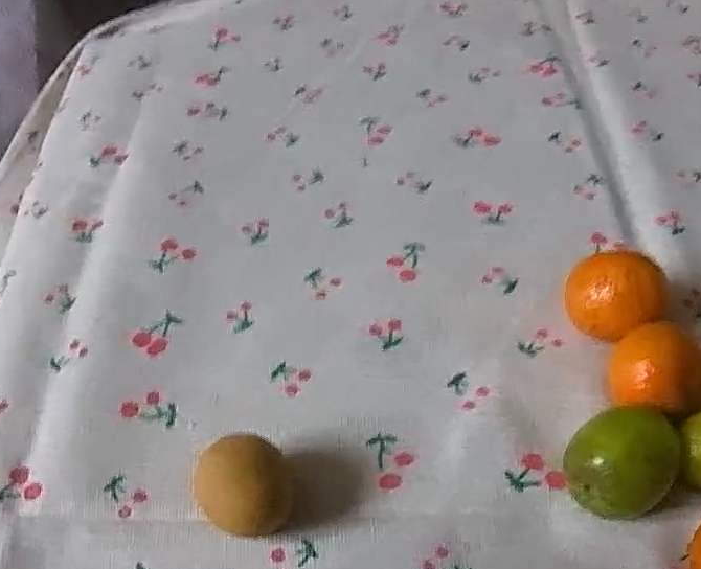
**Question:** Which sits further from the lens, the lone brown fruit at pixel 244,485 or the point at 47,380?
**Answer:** The point at 47,380.

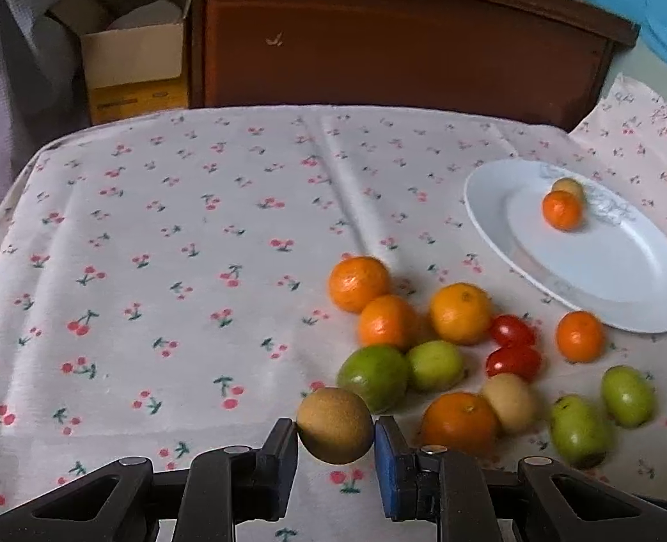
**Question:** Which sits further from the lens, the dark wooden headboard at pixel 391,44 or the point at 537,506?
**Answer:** The dark wooden headboard at pixel 391,44.

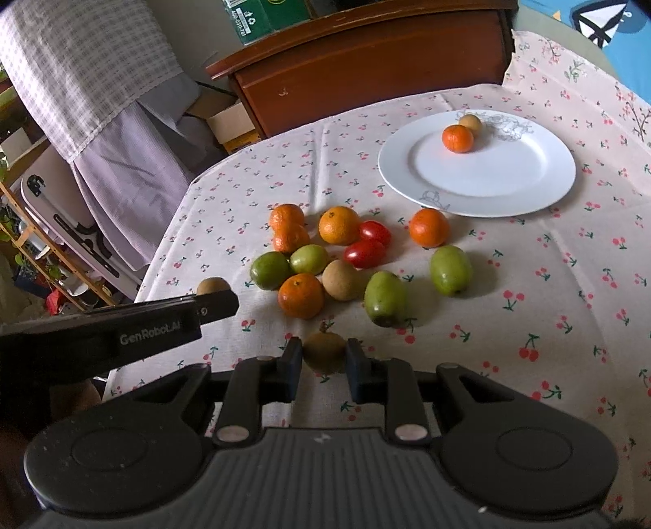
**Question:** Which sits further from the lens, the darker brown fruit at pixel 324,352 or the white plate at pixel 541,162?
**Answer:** The white plate.

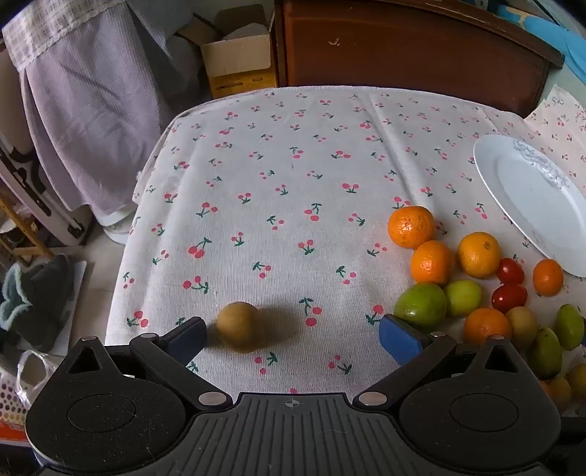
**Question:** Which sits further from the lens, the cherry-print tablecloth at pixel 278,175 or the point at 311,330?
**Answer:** The cherry-print tablecloth at pixel 278,175.

